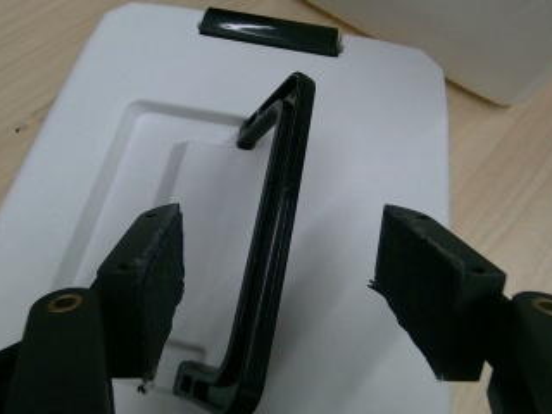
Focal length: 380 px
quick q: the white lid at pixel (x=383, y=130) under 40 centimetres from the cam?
yes
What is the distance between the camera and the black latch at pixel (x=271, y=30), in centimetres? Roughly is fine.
19 centimetres
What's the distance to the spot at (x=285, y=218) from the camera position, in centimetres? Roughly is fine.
10 centimetres
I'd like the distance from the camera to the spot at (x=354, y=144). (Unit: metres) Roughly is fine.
0.17 metres
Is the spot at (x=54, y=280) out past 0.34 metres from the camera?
no
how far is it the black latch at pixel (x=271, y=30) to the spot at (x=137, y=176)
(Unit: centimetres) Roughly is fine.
10 centimetres
